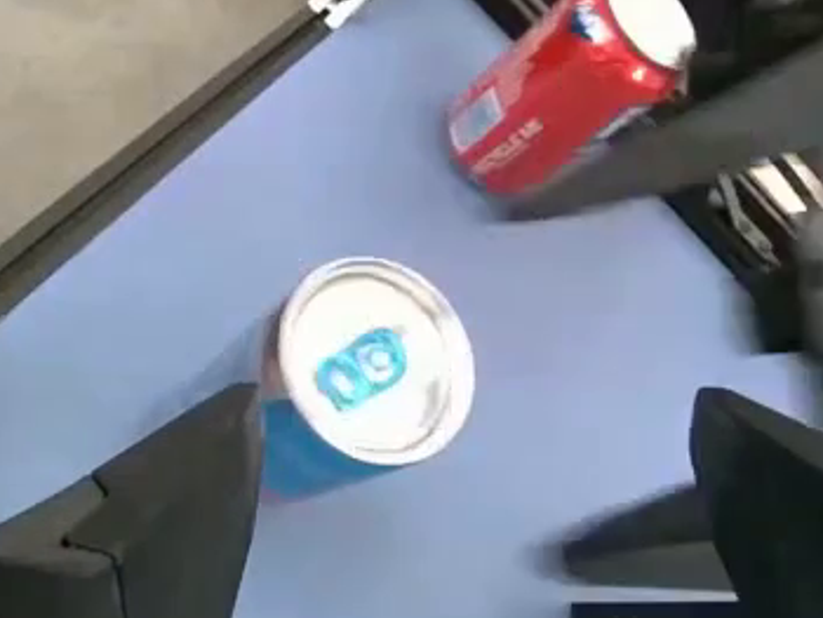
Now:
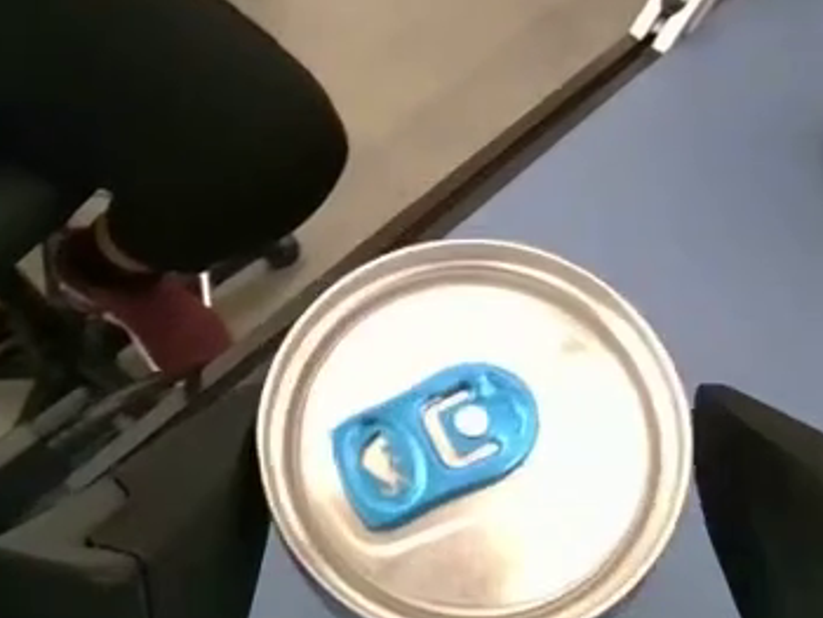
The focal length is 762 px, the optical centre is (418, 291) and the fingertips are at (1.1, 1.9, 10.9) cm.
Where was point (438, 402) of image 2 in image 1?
[366, 346]
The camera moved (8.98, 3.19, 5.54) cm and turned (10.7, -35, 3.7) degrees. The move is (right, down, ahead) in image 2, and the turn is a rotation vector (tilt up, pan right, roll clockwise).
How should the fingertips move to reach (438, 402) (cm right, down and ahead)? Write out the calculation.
In image 1: (366, 346)
Lens distortion: small
Corrected for the turn = (366, 346) rotated by (-10.7, 35, -3.7) degrees = (897, 506)
Disparity in x = 897 − 438 = 459 px
Pixels from centre = 897 − 418 = 479 px
Depth = (focal length × move right − pixels from centre × move ahead) ÷ disparity = (762 × 8.98 − 479 × 5.54) ÷ 459 = (6842.76 − 2653.66) ÷ 459 = 4189.1 ÷ 459 = 9.1 cm
Right of the camera = (x − centre x) × depth ÷ focal length = (438 − 418) × 9.1 ÷ 762 = 0.2 cm
Down from the camera = (y − centre y) × depth ÷ focal length = (402 − 291) × 9.1 ÷ 762 = 1.3 cm
Offset = (right, down, depth) − fingertips = (0.2, 1.3, 9.1) − (1.1, 1.9, 10.9) = (-0.9, -0.6, -1.8) cm
Would the fingertips close on that exact spot? maybe
